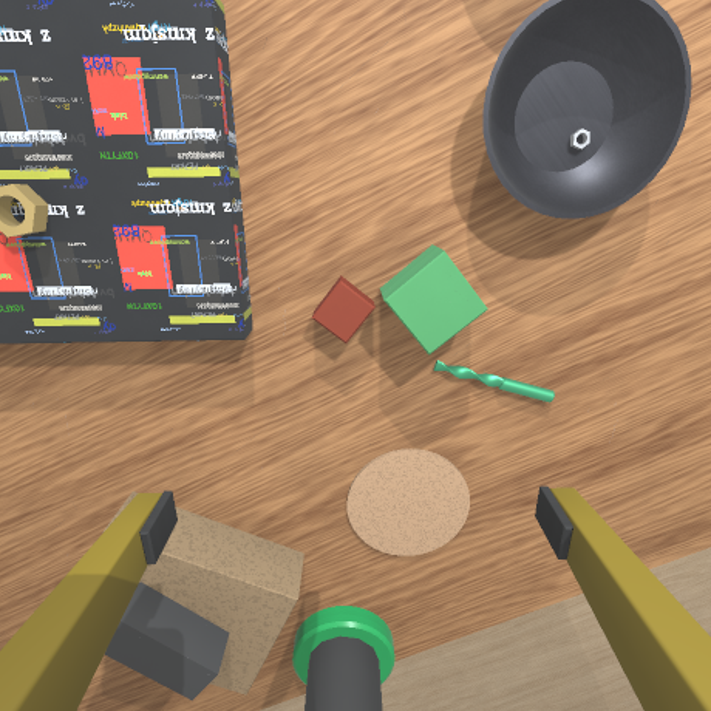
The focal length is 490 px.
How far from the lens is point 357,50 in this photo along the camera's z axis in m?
0.297

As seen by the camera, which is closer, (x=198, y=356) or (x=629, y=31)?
(x=629, y=31)

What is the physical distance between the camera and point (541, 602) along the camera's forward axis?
421 mm

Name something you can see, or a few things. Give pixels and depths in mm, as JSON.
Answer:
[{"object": "coaster", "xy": [408, 503], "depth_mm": 384}, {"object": "nut", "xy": [5, 215], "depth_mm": 286}, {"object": "box", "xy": [95, 152], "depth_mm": 283}, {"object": "block", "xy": [343, 309], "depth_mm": 317}, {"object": "bowl", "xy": [592, 87], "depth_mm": 300}]

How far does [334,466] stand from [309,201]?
0.193m

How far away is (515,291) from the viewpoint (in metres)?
0.339

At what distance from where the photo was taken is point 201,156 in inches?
11.20

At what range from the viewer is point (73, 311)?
309 millimetres

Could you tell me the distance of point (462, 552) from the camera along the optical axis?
404 mm

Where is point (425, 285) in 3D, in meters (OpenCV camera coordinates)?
(0.042, -0.041, 0.292)

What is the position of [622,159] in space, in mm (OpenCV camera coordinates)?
(161, -117, 303)

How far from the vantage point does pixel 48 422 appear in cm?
36.4

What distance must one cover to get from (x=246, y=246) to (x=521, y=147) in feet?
0.601

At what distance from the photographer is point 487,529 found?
0.397 meters

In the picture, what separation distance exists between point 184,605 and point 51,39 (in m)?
0.361

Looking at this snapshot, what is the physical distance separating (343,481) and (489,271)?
7.51 inches
